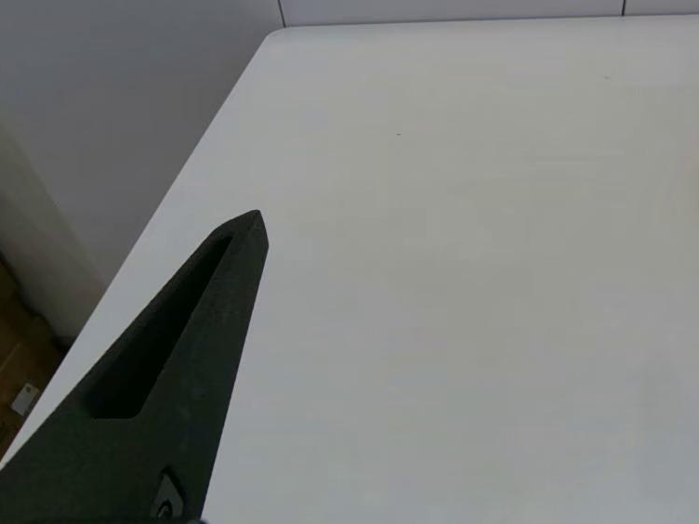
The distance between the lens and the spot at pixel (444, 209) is 43.7 cm.
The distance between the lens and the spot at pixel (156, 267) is 43.6 cm.
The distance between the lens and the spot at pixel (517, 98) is 53.8 cm.
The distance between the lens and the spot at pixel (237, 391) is 34.7 cm.
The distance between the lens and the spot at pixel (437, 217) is 43.1 cm.
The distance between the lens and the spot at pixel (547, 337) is 33.8 cm.
